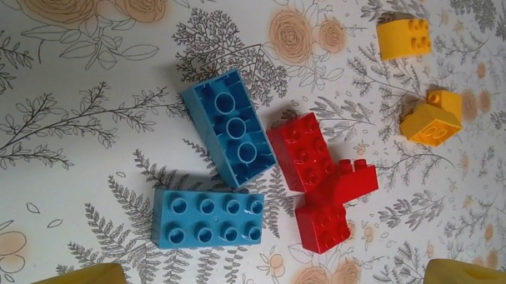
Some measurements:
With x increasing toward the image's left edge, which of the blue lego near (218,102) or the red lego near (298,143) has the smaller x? the red lego
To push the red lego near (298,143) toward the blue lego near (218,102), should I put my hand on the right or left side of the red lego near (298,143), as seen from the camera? right
